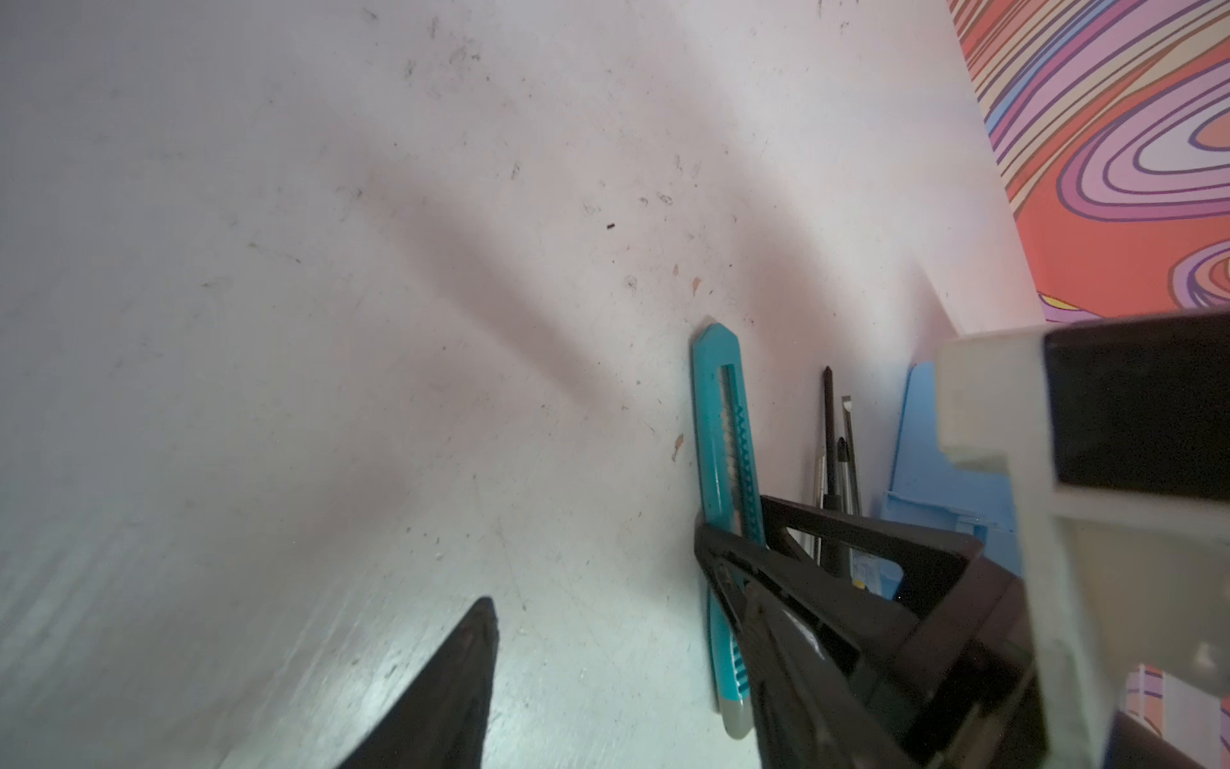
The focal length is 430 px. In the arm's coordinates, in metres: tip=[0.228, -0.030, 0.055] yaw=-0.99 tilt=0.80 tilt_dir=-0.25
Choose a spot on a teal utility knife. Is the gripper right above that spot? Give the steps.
Teal utility knife: pixel (719, 402)
Where the gripper would land: (516, 556)
Gap right in the image ≈ 0.085 m
Gap up in the image ≈ 0.044 m
Image right, in the arm's axes = (cos(yaw), sin(yaw)) = (cos(-0.99), sin(-0.99)) = (0.549, -0.836)
Image up, in the arm's axes = (-sin(yaw), cos(yaw)) = (0.836, 0.549)
Move = gap right * image right + gap up * image up = 0.085 * (0.549, -0.836) + 0.044 * (0.836, 0.549) = (0.083, -0.047) m
Target = tip + move = (0.228, -0.030) + (0.083, -0.047) = (0.311, -0.077) m
Length of the move = sqrt(0.083^2 + (-0.047)^2) = 0.095 m
Lined up (within 0.02 m)? 0.095 >= 0.02, so no
